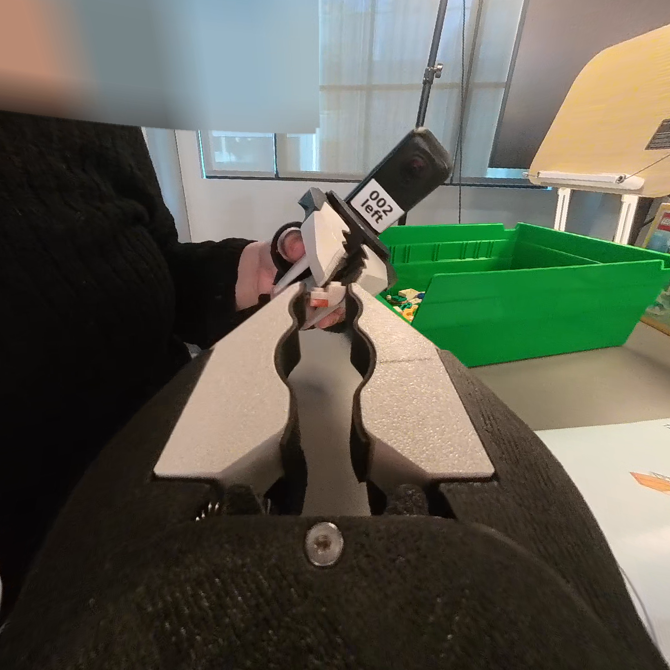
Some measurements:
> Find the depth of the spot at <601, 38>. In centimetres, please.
112.4
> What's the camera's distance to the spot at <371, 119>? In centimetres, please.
259.8
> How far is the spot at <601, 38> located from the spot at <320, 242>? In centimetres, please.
168.0
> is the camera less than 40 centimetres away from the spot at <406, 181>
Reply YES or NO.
YES
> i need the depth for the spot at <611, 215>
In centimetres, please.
226.4
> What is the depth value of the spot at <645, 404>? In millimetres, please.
289
